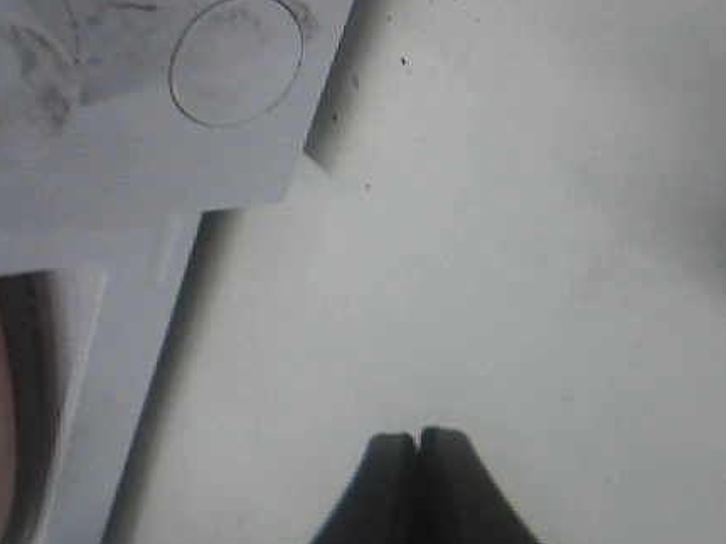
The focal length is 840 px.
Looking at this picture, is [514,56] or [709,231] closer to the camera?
[709,231]

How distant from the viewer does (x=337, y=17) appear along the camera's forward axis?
21.7 cm

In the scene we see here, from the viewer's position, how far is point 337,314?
26.8cm

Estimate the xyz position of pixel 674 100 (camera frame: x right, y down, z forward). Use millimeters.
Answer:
(64, -35, 171)

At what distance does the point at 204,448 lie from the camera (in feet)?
1.135

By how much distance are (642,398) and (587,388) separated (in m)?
0.015

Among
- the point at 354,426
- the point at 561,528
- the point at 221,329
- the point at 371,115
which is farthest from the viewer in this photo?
the point at 221,329

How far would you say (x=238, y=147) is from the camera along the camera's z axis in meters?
0.227

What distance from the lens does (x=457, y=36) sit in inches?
8.43

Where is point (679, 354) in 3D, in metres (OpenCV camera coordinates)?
(0.068, 0.018, 0.178)

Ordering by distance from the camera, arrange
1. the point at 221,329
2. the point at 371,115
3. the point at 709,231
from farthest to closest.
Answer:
the point at 221,329
the point at 371,115
the point at 709,231

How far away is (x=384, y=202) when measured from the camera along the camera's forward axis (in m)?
0.244

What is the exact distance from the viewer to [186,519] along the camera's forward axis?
36.8cm

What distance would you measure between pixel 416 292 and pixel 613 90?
0.083m

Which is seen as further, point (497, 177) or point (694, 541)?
point (497, 177)

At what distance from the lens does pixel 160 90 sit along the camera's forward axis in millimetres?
200

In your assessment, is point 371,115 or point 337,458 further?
point 337,458

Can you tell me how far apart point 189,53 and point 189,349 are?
0.169 m

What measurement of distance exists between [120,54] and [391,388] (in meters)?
0.121

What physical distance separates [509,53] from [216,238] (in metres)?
0.151

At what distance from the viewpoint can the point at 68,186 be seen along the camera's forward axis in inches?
8.00

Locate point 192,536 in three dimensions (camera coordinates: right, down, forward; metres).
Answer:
(-0.072, 0.113, 0.365)

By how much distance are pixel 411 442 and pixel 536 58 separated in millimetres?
116
